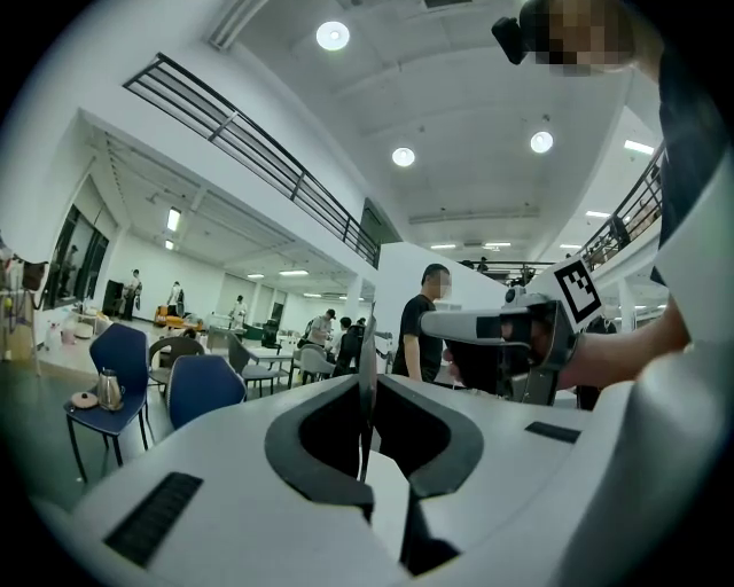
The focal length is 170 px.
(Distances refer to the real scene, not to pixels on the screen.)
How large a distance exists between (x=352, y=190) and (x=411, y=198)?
2790 millimetres

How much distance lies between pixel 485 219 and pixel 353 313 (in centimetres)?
656.7

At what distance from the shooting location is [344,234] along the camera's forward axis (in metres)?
3.937

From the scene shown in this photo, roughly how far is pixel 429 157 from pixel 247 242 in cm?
543.0

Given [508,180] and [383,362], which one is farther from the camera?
[508,180]

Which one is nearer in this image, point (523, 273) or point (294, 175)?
point (294, 175)

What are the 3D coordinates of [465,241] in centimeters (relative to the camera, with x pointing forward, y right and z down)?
(777.3, 491.8, -252.6)

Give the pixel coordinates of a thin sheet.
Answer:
(365,358)

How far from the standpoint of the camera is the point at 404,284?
14.713ft

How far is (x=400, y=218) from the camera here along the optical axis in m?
6.591

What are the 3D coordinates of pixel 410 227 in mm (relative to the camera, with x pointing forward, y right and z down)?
(7609, 2026, -2982)

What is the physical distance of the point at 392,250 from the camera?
500.3cm

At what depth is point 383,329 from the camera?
4.435m

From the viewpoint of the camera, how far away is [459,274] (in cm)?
384.8

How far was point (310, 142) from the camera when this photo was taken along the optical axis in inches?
111.47

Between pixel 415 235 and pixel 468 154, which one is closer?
pixel 468 154

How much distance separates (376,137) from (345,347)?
17.535 ft

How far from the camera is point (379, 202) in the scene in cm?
503.9
